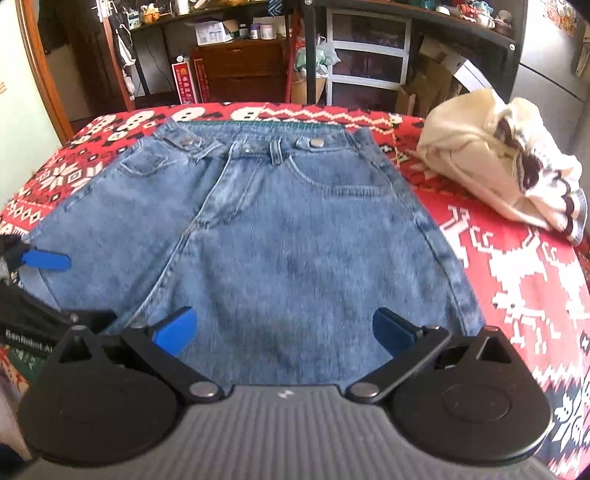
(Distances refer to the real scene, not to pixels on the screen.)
What is the distance between point (x=399, y=216) and point (x=403, y=254), measured point to point? -> About 46 mm.
How far from the camera would you say point (x=142, y=297) is? -> About 201 mm.
What depth would a depth sensor at the camera report for point (x=226, y=113)? -> About 453 mm.
Could you estimate how far point (x=398, y=264) is from the camera? -> About 213 mm.
distance from point (x=226, y=113) to point (x=398, y=264)? -> About 403 mm.
